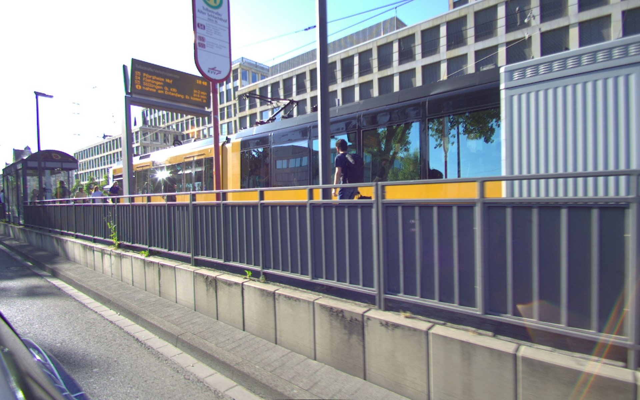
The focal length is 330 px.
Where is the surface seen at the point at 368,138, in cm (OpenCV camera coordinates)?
(173, -190, 1081)

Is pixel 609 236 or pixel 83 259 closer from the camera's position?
pixel 609 236

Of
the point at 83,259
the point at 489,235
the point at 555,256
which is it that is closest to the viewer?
the point at 555,256

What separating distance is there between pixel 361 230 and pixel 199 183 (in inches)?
504

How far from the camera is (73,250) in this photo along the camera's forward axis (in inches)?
302

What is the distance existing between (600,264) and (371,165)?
14.0ft

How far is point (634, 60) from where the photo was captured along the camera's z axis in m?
1.79

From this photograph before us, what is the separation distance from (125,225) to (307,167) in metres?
4.73

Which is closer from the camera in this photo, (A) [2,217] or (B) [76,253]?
(B) [76,253]

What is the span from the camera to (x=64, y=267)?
743 cm

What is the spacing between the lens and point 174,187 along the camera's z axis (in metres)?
12.3

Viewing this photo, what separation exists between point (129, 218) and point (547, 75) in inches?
240

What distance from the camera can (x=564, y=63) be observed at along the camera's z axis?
1973 mm

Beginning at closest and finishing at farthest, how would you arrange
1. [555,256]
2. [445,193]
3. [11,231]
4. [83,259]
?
[555,256]
[445,193]
[83,259]
[11,231]

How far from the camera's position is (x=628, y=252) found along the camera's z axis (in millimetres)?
1618

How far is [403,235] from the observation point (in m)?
2.41

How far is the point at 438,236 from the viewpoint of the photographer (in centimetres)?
221

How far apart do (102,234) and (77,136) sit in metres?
17.3

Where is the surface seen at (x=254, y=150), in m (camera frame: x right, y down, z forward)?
(-1.95, -1.50, 10.70)

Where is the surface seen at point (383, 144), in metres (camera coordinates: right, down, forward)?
(2.18, -1.67, 10.57)

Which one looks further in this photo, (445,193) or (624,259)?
(445,193)

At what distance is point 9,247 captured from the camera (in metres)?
11.2

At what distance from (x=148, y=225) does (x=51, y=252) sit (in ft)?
19.9
